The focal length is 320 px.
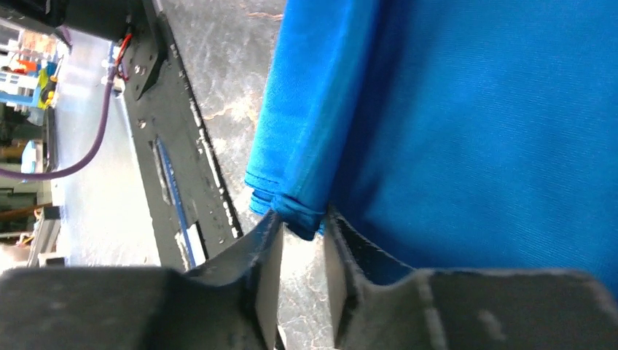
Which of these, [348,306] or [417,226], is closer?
[348,306]

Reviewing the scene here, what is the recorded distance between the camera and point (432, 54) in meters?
0.12

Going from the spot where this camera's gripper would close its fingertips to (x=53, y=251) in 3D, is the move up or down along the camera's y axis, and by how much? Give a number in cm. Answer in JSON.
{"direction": "down", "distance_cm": 13.6}

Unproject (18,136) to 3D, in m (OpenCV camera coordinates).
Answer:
(-4.369, -0.595, 4.725)

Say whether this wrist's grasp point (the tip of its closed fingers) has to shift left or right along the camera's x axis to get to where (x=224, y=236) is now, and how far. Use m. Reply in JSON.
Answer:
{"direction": "left", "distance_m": 0.056}

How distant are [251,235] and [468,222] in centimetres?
7.7

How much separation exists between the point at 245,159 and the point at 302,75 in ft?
0.28

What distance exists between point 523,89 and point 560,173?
29mm

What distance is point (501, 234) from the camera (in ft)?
0.35

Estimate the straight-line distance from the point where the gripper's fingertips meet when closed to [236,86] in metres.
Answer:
0.11

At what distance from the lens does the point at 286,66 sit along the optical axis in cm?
14.1

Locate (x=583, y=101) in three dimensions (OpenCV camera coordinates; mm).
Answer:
(81, -22, 92)

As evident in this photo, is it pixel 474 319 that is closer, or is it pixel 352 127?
pixel 474 319

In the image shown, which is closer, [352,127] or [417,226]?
[417,226]

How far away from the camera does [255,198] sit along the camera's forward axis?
0.15 meters

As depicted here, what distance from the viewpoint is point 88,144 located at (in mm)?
475

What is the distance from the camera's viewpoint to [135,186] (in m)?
0.33

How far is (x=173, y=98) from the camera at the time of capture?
0.28m

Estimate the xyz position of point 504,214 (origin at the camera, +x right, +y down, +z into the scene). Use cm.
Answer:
(6.6, 1.3, 10.5)

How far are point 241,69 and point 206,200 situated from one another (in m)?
0.10

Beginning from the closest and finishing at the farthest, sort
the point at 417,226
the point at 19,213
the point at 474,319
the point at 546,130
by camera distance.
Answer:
the point at 474,319 → the point at 546,130 → the point at 417,226 → the point at 19,213

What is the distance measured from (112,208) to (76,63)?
0.34m

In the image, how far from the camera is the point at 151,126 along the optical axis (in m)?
0.30

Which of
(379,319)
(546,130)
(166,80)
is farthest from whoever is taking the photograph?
(166,80)

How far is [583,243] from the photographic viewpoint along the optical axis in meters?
0.09

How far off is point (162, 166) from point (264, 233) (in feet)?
0.70

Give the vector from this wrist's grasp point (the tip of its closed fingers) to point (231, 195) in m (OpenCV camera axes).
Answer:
(-0.051, -0.004, 0.068)
